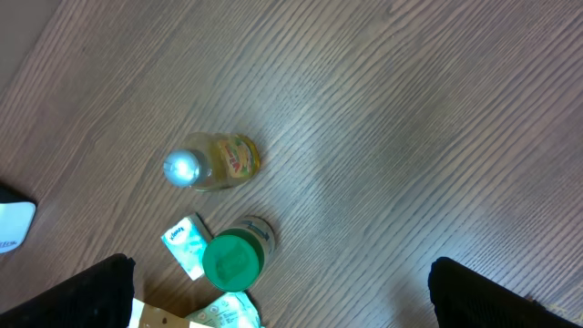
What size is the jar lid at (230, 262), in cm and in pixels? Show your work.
True size ≈ 6.5 cm
Edges: (210, 242), (252, 284)
Size in pixels = sqrt((252 - 210)^2 + (284 - 242)^2) = 59 px
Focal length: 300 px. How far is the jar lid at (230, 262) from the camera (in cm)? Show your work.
Distance from the camera = focal length * true size / size in pixels = 300 * 6.5 / 59 = 33.1 cm
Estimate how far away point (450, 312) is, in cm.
8.4
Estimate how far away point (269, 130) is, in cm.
39.2
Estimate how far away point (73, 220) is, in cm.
45.1
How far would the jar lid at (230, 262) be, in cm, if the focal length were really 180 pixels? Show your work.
Distance from the camera = focal length * true size / size in pixels = 180 * 6.5 / 59 = 19.8 cm
